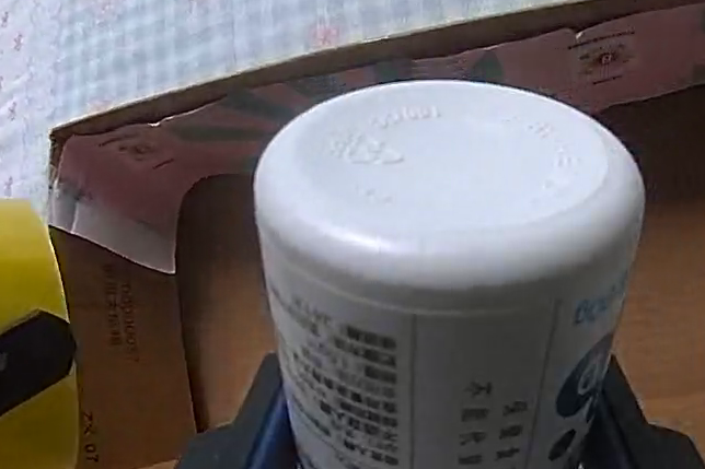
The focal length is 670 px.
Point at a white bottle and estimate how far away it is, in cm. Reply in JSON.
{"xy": [448, 233], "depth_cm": 7.1}
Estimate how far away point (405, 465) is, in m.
0.085
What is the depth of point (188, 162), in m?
0.327
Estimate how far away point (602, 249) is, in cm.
7.4
